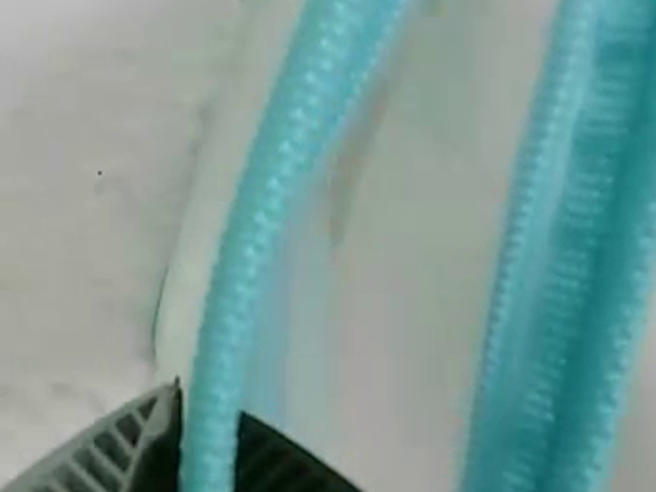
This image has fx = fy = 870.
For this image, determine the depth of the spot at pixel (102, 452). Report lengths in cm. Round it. 12 cm
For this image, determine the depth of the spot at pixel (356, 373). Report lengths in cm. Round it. 27 cm
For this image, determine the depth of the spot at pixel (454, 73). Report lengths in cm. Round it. 26 cm
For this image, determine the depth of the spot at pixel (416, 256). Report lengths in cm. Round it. 26 cm
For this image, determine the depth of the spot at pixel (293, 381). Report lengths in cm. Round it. 27 cm
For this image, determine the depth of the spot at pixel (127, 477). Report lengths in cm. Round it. 11 cm
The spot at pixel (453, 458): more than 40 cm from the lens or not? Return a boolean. False
